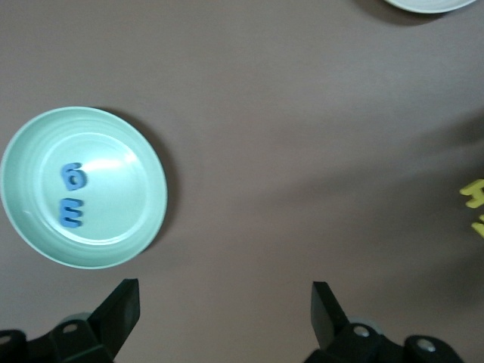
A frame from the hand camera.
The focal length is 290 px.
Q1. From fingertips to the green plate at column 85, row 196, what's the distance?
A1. Looks like 29 cm.

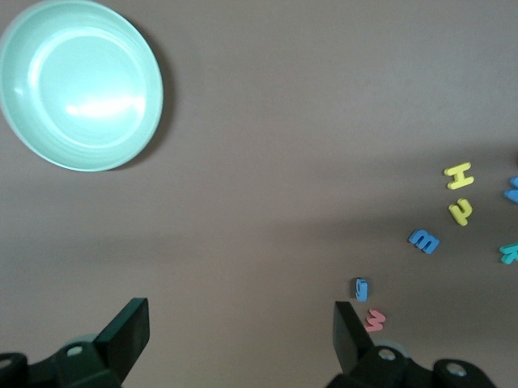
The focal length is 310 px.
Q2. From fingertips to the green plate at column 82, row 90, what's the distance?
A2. Looks like 37 cm.

